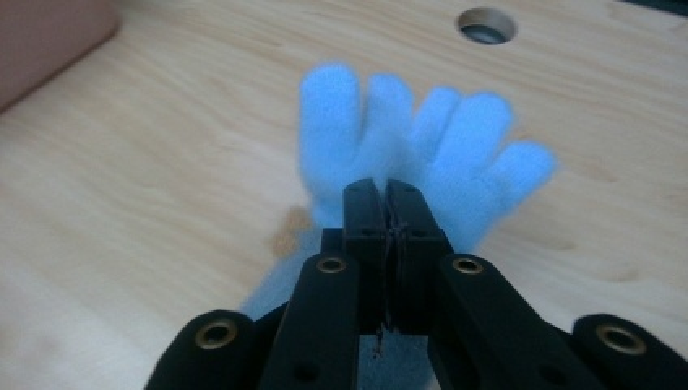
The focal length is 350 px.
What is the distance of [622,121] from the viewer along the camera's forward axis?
0.793 feet

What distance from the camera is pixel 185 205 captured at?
221mm

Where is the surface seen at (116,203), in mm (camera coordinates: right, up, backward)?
(-145, -6, -223)

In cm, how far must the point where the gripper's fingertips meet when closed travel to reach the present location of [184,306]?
13.5

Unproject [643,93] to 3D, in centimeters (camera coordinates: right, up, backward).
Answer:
(21.7, 7.3, -25.3)

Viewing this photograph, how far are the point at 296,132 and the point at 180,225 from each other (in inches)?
3.79

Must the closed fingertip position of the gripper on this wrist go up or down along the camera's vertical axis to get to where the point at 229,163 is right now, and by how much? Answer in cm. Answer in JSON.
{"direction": "up", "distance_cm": 2.7}

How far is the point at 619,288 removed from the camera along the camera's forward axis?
18.7 centimetres

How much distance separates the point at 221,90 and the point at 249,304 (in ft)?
0.54

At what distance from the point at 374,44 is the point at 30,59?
261 millimetres

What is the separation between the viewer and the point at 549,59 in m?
0.27

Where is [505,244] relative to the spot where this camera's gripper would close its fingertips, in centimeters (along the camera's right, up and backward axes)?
(8.4, -2.2, -8.9)

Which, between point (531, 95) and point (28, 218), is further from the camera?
point (531, 95)

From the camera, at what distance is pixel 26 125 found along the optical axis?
0.845 ft

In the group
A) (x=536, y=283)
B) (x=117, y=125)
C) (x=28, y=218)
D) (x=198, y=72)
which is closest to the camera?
(x=536, y=283)

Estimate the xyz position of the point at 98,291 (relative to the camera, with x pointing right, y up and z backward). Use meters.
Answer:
(-0.138, -0.054, -0.196)

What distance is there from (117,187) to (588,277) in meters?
0.29

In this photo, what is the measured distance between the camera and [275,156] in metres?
0.24

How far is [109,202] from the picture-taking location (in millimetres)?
224

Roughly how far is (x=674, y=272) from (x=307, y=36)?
0.963 ft

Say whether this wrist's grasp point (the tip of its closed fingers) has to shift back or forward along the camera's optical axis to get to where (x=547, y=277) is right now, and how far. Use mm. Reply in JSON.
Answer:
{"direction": "forward", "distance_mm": 79}

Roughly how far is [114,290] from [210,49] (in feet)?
0.66

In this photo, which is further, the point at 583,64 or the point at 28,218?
the point at 583,64

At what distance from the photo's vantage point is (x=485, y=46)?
28.3 cm

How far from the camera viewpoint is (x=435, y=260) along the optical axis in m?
0.08

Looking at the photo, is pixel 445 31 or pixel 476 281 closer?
pixel 476 281

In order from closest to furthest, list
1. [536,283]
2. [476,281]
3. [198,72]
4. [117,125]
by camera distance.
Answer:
[476,281]
[536,283]
[117,125]
[198,72]
